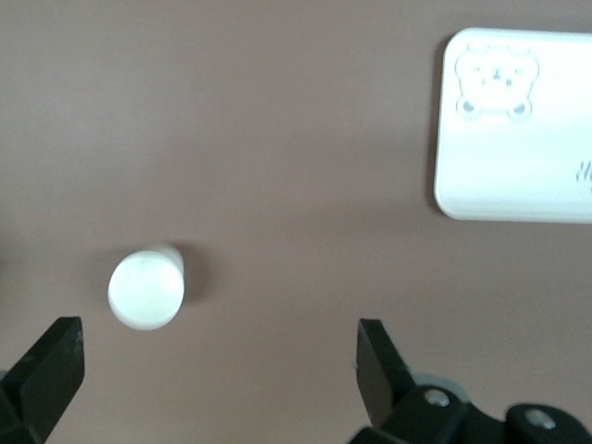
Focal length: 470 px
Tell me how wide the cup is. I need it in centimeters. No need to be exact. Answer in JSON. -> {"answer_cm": 8}
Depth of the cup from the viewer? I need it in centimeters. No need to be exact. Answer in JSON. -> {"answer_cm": 49}
